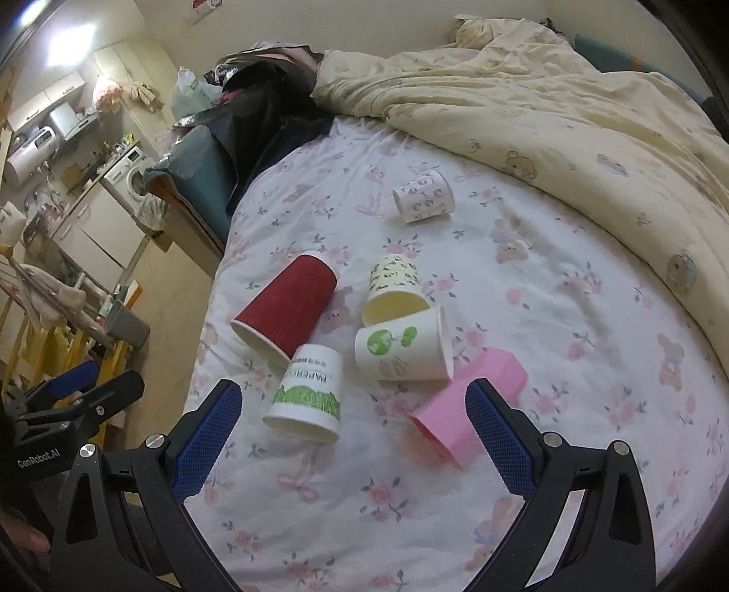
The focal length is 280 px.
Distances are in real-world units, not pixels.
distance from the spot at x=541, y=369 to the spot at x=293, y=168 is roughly 589 millimeters
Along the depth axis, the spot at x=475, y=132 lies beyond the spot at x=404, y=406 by 116 millimeters.
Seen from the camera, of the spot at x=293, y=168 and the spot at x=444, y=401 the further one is the spot at x=293, y=168.
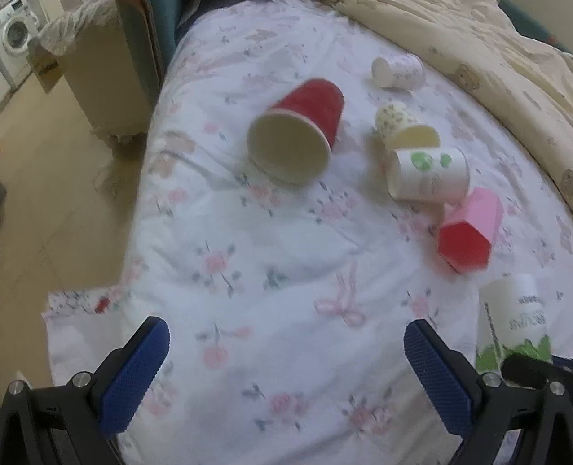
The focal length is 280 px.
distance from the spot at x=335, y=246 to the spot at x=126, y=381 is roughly 218 millimeters
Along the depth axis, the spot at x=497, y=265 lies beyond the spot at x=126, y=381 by 198 millimeters.
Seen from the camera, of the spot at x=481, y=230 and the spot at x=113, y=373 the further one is the spot at x=481, y=230.
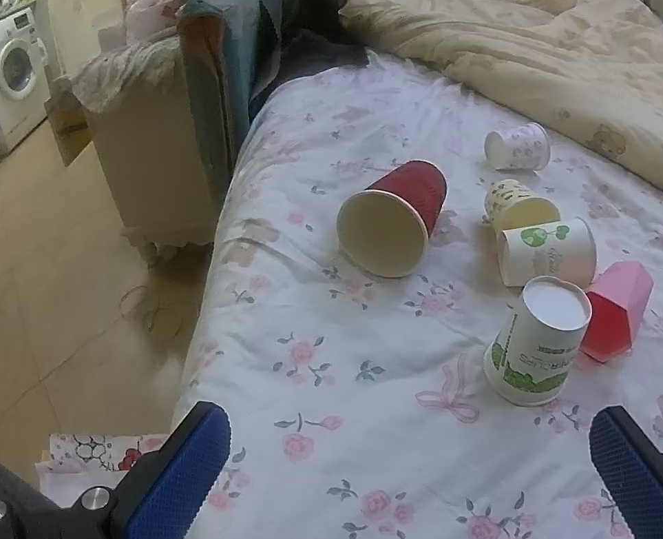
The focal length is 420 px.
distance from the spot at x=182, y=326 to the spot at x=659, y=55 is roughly 1475 millimeters
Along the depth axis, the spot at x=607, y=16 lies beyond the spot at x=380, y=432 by 686 millimeters.
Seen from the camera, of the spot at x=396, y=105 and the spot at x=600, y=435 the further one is the spot at x=396, y=105.
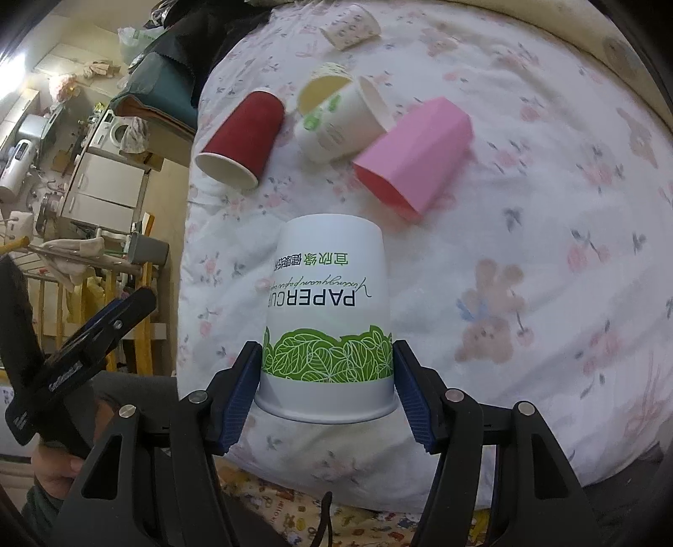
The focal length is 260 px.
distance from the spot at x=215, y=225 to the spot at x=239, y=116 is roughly 151 millimeters
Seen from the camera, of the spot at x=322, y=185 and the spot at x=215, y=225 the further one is the spot at x=215, y=225.
